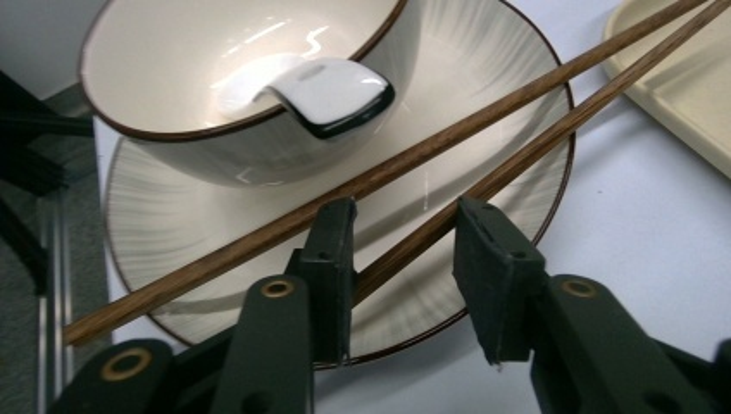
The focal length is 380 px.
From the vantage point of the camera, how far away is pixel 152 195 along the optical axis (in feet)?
0.537

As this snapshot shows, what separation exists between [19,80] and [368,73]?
145.0cm

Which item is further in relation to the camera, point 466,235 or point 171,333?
point 171,333

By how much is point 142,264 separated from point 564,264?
153 mm

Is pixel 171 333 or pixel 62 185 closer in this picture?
pixel 171 333

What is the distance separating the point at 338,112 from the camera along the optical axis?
0.213 ft

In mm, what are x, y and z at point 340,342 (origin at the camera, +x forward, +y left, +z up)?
(73, 5, -26)

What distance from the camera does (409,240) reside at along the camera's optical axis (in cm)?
9.6

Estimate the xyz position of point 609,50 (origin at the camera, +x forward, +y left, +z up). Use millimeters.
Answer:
(139, -91, 59)

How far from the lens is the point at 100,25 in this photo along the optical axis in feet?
0.439

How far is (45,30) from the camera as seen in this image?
1.021 metres

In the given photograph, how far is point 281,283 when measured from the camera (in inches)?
2.71

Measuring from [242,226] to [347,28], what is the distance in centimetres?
9.7

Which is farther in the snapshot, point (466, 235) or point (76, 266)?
point (76, 266)

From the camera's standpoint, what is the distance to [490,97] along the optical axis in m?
0.155

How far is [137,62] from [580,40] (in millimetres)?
189

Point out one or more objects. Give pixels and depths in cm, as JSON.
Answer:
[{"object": "white spoon", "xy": [333, 92], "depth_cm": 6.9}, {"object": "striped plate", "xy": [171, 233], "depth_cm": 15.7}, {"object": "cream bowl", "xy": [164, 78], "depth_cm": 14.5}, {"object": "beige tray", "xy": [680, 95], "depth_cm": 14.6}]

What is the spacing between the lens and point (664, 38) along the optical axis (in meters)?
0.159
